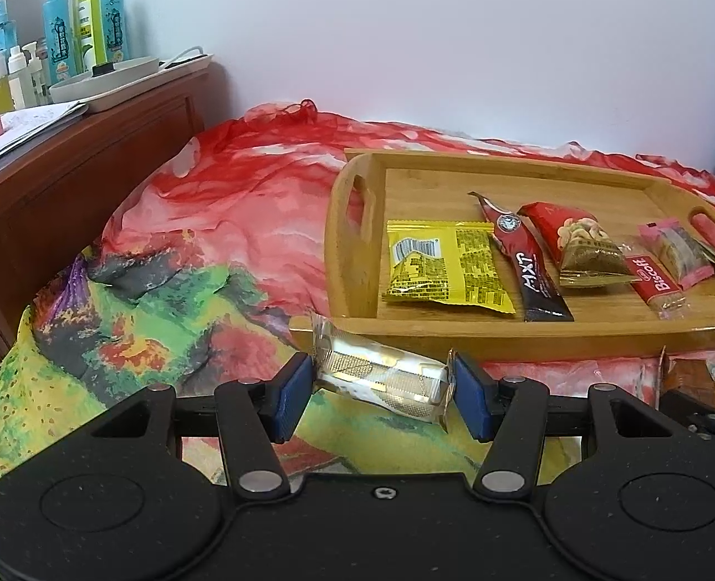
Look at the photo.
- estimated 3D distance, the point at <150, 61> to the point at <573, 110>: 650 millimetres
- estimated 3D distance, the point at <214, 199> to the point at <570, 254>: 329 millimetres
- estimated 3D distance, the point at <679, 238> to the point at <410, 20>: 501 millimetres
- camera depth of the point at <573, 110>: 572 millimetres
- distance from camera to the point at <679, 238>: 255 millimetres
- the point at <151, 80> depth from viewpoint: 442 millimetres
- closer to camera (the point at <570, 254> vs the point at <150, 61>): the point at <570, 254>
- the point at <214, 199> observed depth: 395 millimetres
